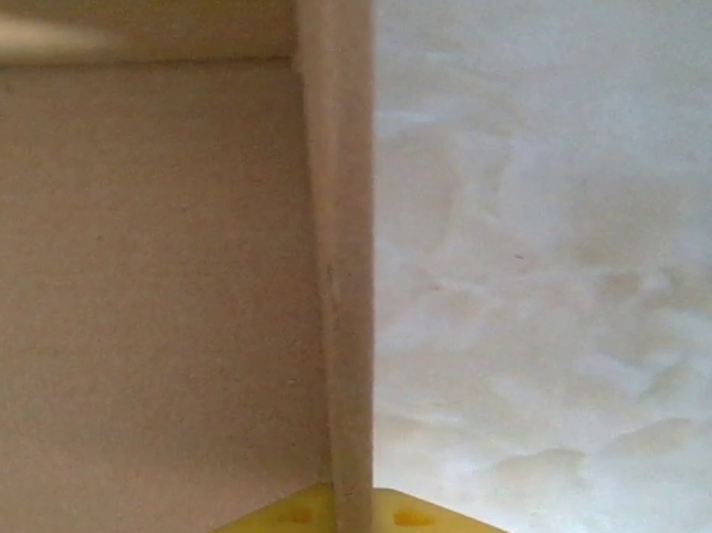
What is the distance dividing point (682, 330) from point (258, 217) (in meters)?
0.09

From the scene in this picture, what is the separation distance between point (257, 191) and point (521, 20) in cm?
6.4

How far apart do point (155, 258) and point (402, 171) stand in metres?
0.05

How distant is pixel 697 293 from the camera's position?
0.423 feet

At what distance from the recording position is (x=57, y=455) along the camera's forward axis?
0.396ft

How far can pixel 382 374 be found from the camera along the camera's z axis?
12.8cm

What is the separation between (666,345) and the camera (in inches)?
5.10

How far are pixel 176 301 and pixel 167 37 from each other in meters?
0.05

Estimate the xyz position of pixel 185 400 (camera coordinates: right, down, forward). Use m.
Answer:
(-0.035, 0.027, 0.120)

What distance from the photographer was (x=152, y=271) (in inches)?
4.65

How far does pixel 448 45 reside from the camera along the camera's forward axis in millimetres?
124

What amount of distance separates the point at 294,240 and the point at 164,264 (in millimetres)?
26

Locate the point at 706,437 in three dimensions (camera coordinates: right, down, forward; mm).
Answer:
(77, 38, 131)

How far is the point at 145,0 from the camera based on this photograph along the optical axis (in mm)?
112

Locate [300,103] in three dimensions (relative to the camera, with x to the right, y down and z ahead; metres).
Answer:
(-0.011, -0.031, 0.116)

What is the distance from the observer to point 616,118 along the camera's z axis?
0.413ft

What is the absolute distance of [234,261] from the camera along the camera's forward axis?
0.389 feet

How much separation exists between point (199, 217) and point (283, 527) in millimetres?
64
